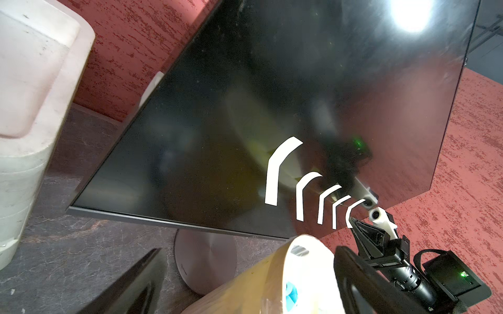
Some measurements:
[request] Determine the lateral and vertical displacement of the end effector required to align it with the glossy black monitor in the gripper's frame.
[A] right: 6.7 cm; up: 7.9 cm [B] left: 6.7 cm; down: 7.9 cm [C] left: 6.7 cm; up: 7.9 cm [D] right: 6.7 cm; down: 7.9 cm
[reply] A
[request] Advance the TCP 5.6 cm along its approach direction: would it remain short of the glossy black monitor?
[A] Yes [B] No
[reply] A
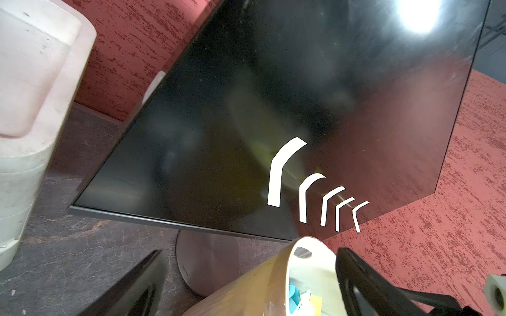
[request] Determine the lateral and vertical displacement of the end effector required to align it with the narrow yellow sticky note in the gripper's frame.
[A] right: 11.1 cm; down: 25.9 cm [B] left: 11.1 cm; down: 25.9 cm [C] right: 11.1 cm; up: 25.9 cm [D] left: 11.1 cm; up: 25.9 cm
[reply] A
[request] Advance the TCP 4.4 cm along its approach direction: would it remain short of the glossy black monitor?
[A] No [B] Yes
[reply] B
